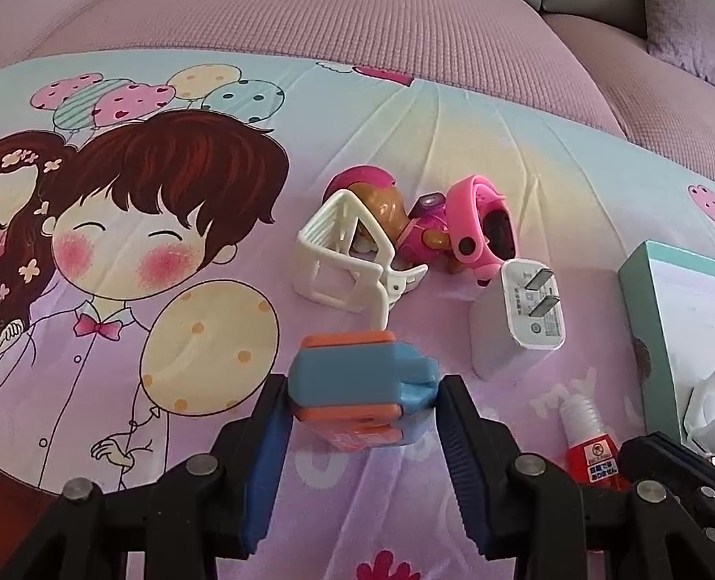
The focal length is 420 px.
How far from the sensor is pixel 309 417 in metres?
0.102

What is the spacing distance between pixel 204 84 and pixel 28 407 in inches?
9.76

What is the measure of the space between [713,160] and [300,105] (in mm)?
528

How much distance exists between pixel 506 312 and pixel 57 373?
0.197 metres

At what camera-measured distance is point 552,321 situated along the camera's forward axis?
6.32 inches

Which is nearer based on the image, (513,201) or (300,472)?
(300,472)

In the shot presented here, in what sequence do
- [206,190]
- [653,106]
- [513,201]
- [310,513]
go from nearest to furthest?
[310,513] < [206,190] < [513,201] < [653,106]

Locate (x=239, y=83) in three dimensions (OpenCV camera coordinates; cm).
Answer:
(-8.8, -15.4, 27.9)

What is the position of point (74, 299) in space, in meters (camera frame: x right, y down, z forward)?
(-0.139, 0.005, 0.174)

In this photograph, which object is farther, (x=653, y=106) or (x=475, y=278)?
(x=653, y=106)

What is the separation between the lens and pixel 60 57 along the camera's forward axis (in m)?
0.305

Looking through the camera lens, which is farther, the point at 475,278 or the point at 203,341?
the point at 475,278

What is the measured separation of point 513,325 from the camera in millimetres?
156

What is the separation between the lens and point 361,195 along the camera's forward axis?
0.181 metres

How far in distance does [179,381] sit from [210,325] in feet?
0.096

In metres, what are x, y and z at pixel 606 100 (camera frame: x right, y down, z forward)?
(0.343, -0.259, 0.463)

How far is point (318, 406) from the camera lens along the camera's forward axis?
101 millimetres

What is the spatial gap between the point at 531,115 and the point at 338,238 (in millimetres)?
257

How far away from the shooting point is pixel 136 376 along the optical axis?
0.529 feet

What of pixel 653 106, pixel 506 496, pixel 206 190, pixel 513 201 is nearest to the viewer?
pixel 506 496

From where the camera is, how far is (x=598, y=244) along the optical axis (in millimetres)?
239

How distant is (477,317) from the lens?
0.186 m

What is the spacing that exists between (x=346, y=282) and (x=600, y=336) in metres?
0.144
